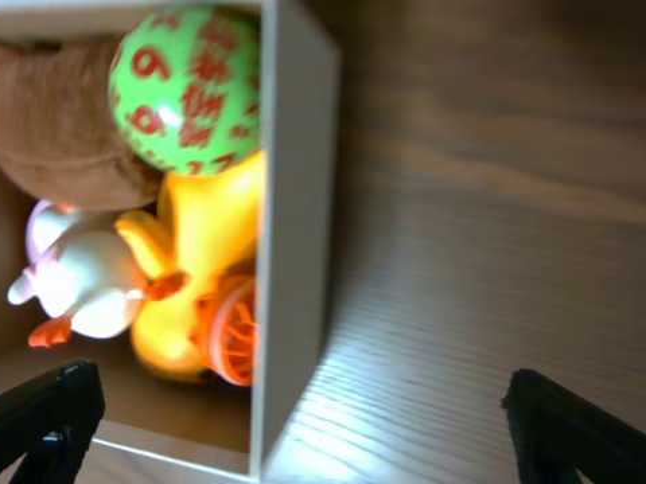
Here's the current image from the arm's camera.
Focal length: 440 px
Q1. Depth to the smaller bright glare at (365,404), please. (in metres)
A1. I'd say 0.265 metres.

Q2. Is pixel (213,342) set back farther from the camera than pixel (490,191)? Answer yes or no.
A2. No.

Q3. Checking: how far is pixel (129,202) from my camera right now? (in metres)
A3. About 0.206 metres from the camera.

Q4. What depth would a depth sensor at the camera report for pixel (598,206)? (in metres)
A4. Estimated at 0.219 metres.

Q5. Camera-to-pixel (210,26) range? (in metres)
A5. I'd estimate 0.147 metres.

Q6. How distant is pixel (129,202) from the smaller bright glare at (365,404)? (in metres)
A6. Looks like 0.177 metres.

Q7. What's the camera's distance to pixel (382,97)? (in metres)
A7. Close to 0.233 metres.

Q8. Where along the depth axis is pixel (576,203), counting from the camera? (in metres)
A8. It's 0.221 metres away.

